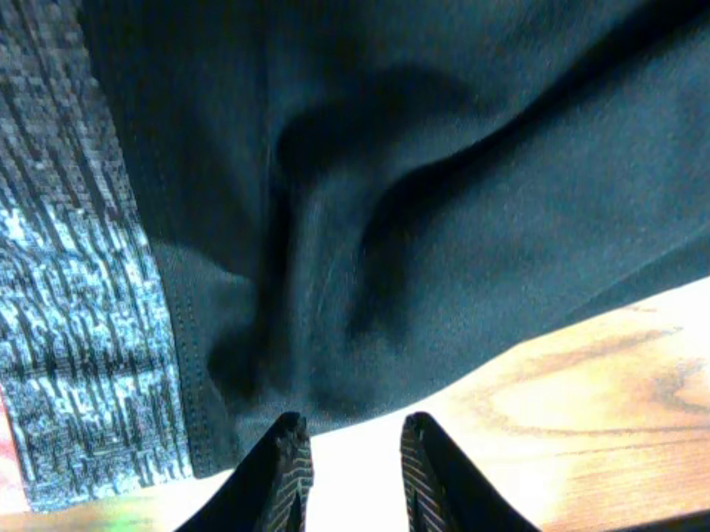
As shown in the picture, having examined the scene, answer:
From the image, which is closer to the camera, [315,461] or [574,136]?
[574,136]

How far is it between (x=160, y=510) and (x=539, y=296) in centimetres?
14.9

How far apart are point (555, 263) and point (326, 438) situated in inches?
3.80

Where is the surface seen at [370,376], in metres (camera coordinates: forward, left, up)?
(0.140, -0.005, -0.032)

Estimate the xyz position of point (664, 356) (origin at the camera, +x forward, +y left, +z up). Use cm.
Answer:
(18.9, -12.4, -3.6)

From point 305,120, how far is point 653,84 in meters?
0.082

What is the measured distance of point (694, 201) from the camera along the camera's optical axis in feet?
0.435

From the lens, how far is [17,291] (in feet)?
0.344

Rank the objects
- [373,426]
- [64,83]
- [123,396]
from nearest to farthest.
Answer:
[64,83] < [123,396] < [373,426]

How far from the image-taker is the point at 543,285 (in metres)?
0.135

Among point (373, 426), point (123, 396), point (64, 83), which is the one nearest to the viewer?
point (64, 83)

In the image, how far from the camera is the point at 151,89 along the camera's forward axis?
89 mm

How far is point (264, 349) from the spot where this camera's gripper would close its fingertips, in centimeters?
4.3

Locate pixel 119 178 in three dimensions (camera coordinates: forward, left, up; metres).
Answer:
(0.097, 0.048, 0.018)

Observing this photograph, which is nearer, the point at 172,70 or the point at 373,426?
the point at 172,70

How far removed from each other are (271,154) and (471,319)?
7.1 cm

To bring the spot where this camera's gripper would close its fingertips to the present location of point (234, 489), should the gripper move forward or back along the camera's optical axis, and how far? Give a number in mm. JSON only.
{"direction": "back", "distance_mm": 32}

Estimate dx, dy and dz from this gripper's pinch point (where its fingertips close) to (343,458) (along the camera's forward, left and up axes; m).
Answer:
(0.084, 0.004, -0.038)

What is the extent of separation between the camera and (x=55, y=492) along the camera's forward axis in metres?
0.148

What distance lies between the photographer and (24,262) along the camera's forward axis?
10.1 cm

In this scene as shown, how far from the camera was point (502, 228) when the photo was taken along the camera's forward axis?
122 millimetres

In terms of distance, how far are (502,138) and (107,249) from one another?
93 mm

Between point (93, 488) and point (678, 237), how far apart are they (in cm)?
19.4

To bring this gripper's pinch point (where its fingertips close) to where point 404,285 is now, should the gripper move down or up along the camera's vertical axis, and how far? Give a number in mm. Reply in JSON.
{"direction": "up", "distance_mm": 29}

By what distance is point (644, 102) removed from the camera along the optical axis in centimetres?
11.4

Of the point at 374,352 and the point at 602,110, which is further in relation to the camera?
the point at 374,352

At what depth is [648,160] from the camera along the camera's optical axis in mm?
122
